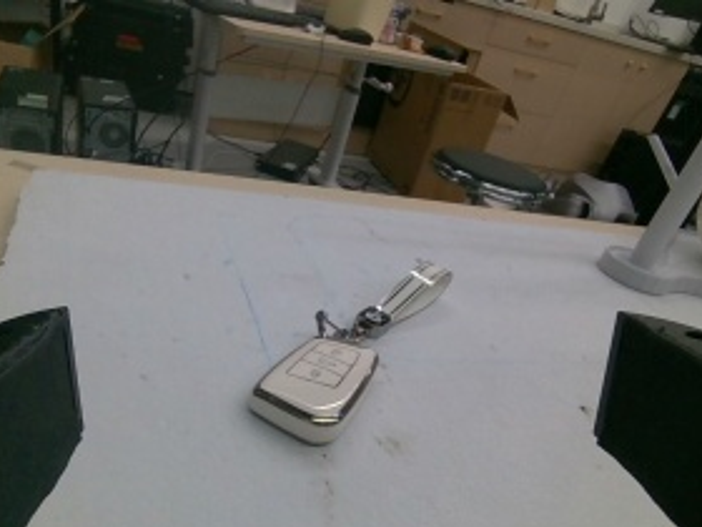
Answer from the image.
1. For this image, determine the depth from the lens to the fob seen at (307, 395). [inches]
About 9 in
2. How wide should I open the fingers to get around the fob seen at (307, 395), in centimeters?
About 4 cm
